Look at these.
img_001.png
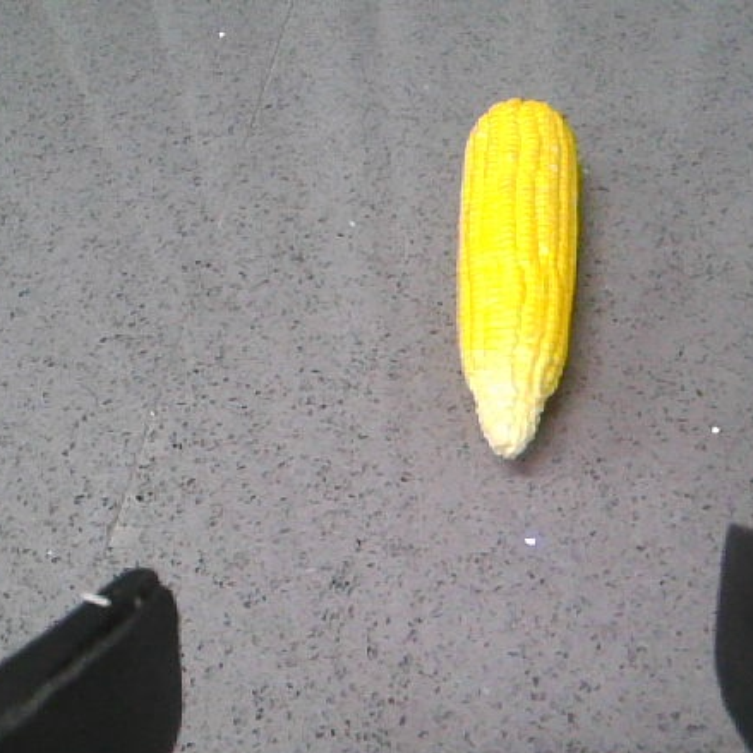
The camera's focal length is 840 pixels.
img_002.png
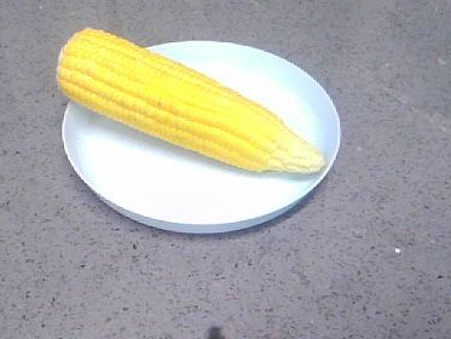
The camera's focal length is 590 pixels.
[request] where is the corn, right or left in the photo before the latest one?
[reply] right
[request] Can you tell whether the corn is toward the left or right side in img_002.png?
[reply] left
